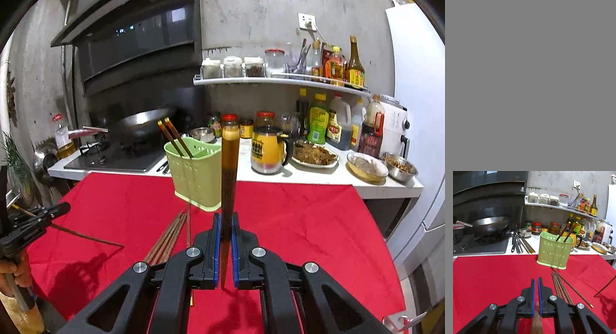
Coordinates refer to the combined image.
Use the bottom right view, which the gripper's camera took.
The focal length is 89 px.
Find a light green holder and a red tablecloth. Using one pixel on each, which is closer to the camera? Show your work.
Light green holder: at (555, 252), depth ≈ 36.2 cm
Red tablecloth: at (485, 278), depth ≈ 29.5 cm
Depths: 29.5 < 36.2
Closer to the camera: red tablecloth
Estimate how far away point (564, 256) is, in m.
0.361
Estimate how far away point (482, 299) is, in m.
0.221
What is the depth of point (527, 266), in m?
0.387
